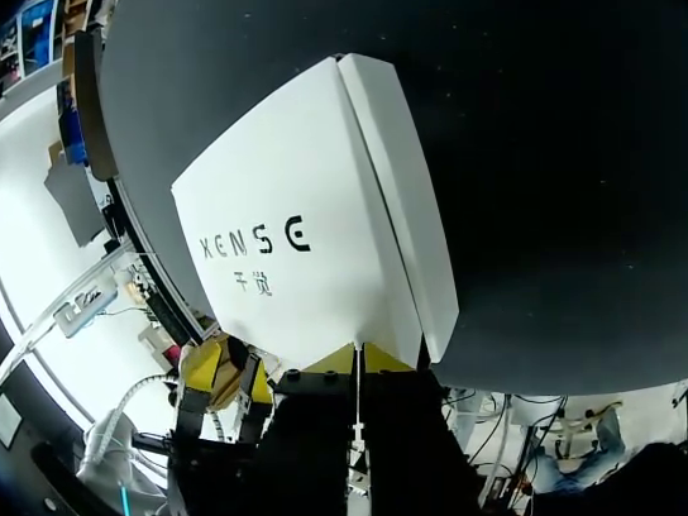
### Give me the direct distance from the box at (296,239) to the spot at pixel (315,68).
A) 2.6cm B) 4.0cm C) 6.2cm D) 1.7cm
C

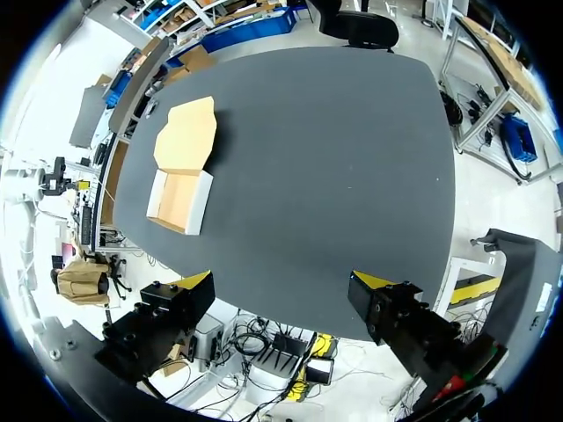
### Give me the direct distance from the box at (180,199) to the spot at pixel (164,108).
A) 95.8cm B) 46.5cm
B

